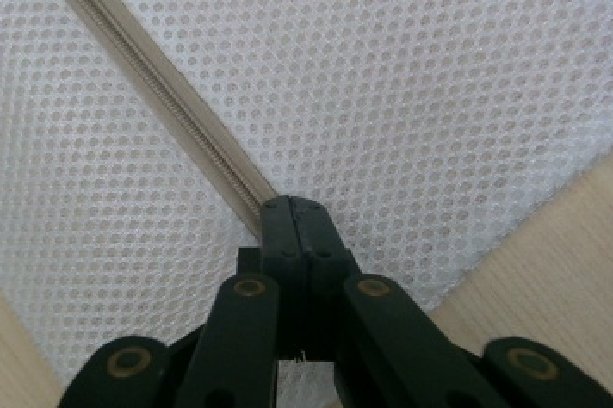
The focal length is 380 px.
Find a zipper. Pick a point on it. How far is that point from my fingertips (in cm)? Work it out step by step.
Where the fingertips would meet: pixel (287, 228), depth ≈ 11.2 cm
Zipper: pixel (178, 104), depth ≈ 11.9 cm
Forward = object depth − fingertip depth = 11.9 − 11.2 = 0.7 cm
Right of the fingertips ≈ -3.4 cm
Down from the fingertips ≈ -3.9 cm
Straight-line distance = √(forward² + right² + down²) = √(0.7² + (-3.4)² + (-3.9)²) = 5.2 cm
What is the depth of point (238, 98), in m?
0.117
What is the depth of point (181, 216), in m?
0.118
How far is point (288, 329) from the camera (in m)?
0.075
